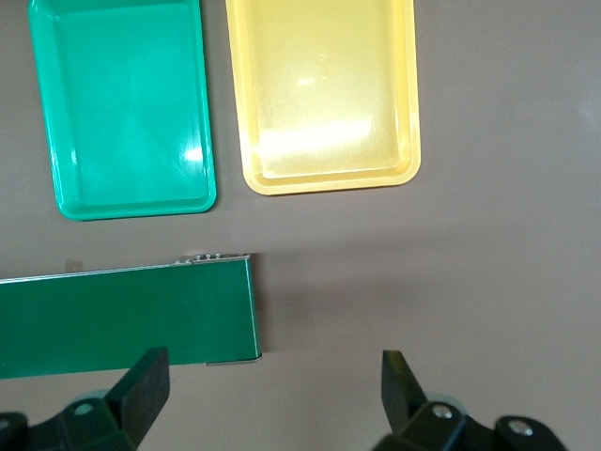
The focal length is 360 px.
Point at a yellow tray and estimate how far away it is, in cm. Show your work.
Pixel: (326, 72)
Edges: (236, 98), (416, 88)
Size in pixels = sqrt((416 - 236)^2 + (98 - 88)^2) = 180 px
Actual size ≈ 26.5 cm
Distance from the camera = focal length * actual size / size in pixels = 360 * 26.5 / 180 = 53.0 cm
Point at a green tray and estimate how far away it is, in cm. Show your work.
Pixel: (119, 63)
Edges: (43, 112), (207, 97)
Size in pixels = sqrt((207 - 43)^2 + (112 - 97)^2) = 165 px
Actual size ≈ 25.3 cm
Distance from the camera = focal length * actual size / size in pixels = 360 * 25.3 / 165 = 55.2 cm
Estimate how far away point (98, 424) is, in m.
0.10
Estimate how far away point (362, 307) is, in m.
0.59
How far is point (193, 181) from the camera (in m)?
0.57
